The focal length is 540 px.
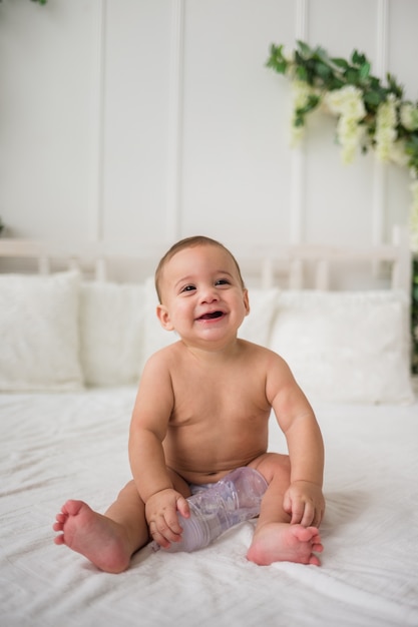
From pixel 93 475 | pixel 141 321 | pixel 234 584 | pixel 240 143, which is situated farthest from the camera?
pixel 240 143

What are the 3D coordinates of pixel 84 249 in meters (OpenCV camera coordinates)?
(-0.50, -0.26, 2.19)

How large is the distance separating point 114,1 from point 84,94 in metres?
0.42

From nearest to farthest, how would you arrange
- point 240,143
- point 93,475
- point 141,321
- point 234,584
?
point 234,584, point 93,475, point 141,321, point 240,143

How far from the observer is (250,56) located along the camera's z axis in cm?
240

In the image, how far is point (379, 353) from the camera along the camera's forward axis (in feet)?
6.13

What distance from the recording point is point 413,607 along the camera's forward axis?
580 mm

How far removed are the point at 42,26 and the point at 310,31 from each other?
1168 mm

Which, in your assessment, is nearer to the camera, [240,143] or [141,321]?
[141,321]

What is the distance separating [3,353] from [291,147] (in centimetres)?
148

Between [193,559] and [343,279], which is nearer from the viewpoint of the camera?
[193,559]

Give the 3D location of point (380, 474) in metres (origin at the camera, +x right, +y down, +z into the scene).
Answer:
(0.34, 0.32, 1.09)

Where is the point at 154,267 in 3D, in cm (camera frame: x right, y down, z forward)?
(-24, -20, 239)

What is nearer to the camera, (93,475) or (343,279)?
(93,475)

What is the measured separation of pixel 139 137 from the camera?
237 centimetres

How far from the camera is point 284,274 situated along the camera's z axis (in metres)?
2.44

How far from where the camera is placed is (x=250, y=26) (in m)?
2.40

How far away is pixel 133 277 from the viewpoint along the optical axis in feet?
7.82

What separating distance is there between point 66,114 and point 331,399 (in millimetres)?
1618

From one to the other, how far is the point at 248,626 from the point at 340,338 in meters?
1.40

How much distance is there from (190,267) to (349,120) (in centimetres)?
165

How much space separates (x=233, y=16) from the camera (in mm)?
2391

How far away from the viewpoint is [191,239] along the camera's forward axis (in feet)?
3.08
